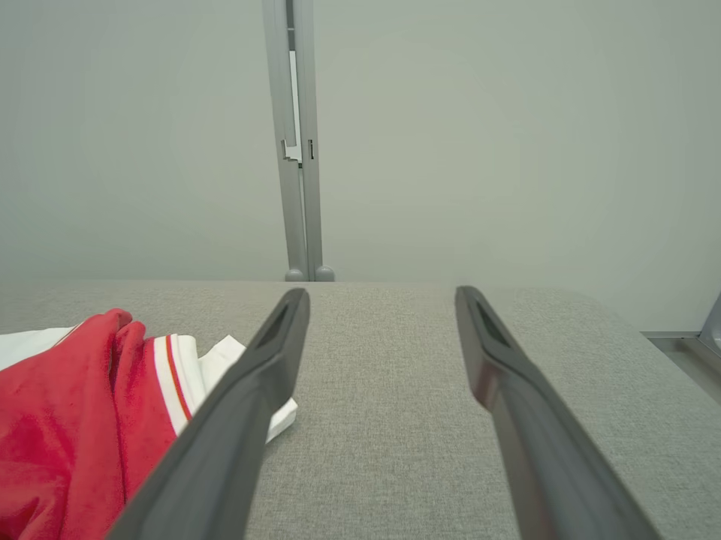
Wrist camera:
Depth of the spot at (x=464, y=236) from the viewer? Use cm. 70.1 centimeters.
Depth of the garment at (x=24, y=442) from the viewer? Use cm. 22.2 centimeters.
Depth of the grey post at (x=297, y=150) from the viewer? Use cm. 63.9 centimeters.
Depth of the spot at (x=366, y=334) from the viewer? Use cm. 35.4 centimeters.
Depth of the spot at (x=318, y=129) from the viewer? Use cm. 62.7 centimeters.
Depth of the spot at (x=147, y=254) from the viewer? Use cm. 70.8 centimeters.
